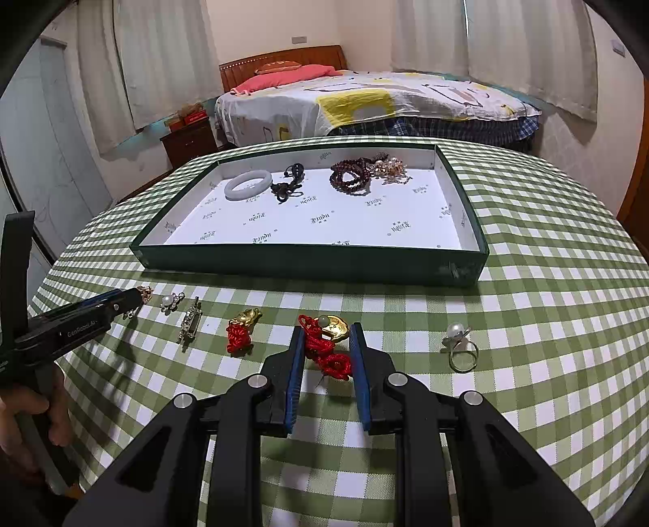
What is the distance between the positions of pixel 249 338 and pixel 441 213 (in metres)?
0.203

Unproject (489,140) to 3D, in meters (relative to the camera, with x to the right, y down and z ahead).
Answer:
(0.707, -0.573, 0.807)

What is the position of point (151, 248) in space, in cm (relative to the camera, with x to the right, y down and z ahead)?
(-17.2, -2.2, 19.7)

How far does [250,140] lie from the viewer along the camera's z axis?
113.0 centimetres

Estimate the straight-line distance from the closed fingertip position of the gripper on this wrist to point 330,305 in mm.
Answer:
41

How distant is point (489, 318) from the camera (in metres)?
0.141

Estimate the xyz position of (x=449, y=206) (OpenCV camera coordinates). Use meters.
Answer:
(0.122, -0.065, 0.224)

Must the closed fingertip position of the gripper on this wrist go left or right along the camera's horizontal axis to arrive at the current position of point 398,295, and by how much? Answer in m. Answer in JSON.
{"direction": "right", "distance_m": 0.047}

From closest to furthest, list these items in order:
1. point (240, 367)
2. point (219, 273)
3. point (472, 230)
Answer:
point (240, 367) → point (472, 230) → point (219, 273)

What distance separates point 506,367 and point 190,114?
8.055 ft

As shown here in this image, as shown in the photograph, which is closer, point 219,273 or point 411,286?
point 411,286

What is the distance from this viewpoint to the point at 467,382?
0.381ft

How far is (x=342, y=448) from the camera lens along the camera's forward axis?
10.3 centimetres

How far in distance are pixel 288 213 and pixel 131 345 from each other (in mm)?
203

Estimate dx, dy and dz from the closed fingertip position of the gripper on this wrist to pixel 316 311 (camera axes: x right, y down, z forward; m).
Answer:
(-0.009, -0.009, 0.038)

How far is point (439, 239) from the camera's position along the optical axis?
7.75 inches

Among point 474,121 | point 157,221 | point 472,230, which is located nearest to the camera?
point 472,230

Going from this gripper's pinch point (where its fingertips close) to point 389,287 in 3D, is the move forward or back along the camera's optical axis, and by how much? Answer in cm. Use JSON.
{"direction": "forward", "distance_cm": 4.3}

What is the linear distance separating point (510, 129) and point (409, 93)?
73.2 cm

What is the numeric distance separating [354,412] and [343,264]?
93 mm

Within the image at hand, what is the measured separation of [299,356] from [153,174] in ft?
9.036

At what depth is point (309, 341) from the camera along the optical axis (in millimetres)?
115

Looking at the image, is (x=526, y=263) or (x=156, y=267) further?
(x=156, y=267)

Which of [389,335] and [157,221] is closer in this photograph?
[389,335]

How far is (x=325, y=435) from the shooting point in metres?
0.109

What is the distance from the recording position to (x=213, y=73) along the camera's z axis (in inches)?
61.45

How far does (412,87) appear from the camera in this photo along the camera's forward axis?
2.199ft
